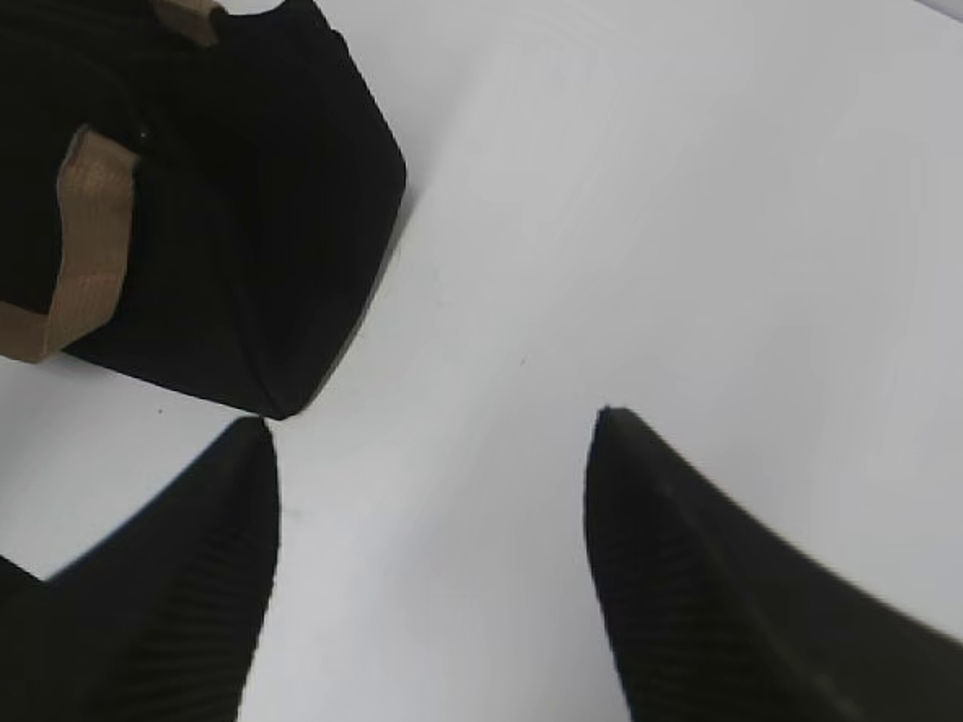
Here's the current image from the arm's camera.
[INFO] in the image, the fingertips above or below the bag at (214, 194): below
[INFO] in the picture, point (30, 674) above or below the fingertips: below
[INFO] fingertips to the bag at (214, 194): 7.4 in
